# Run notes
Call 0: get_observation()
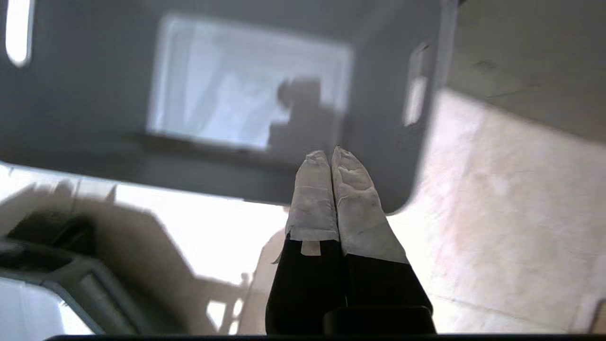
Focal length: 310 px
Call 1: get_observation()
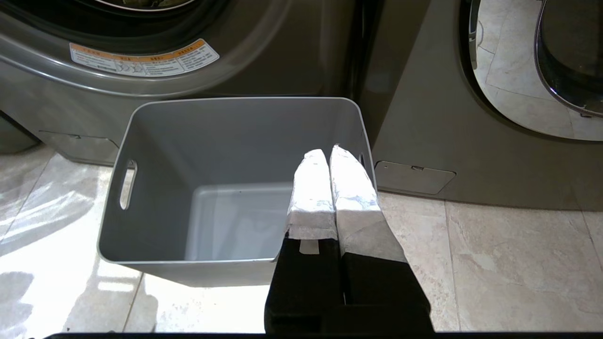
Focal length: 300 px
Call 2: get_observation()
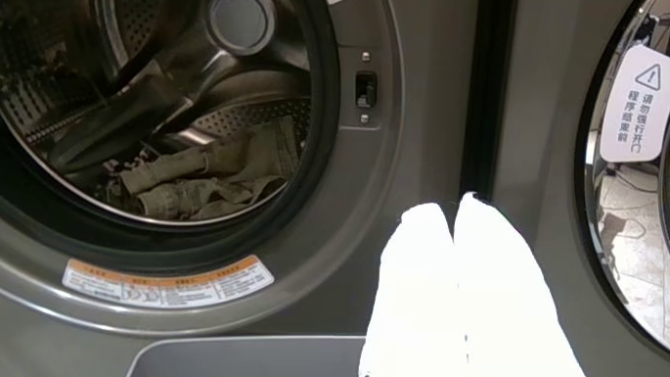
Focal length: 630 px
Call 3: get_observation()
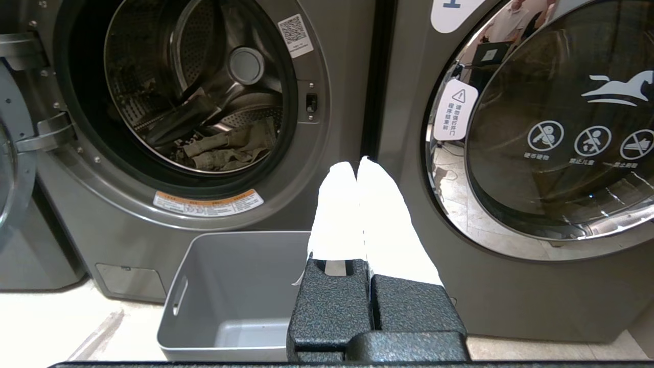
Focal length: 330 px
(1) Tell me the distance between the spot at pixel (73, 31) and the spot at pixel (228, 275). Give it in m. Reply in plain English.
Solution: The distance is about 0.556 m.
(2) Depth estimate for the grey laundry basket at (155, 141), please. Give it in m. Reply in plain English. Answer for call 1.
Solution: The camera is 0.545 m from the grey laundry basket at (155, 141).
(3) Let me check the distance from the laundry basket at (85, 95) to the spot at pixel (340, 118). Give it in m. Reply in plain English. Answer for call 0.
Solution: About 0.374 m.
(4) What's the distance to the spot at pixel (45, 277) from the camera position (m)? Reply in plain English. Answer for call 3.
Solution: Roughly 0.870 m from the viewpoint.
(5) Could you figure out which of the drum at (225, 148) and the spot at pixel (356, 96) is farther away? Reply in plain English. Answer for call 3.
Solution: The drum at (225, 148).
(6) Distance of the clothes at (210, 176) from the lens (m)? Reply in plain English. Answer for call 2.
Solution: Approximately 0.893 m.
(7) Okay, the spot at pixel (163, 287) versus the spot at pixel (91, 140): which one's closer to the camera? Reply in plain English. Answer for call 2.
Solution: The spot at pixel (163, 287), I think.
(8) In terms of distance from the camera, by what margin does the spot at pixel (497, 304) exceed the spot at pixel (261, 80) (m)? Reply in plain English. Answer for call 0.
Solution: Close to 0.083 m.
